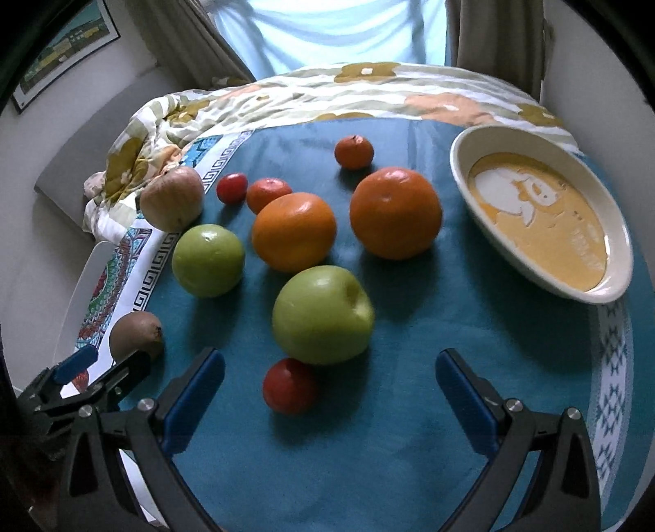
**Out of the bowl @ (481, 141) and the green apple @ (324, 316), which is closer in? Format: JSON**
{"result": "green apple"}

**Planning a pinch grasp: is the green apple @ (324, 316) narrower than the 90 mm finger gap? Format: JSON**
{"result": true}

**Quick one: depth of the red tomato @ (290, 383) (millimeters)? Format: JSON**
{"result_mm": 121}

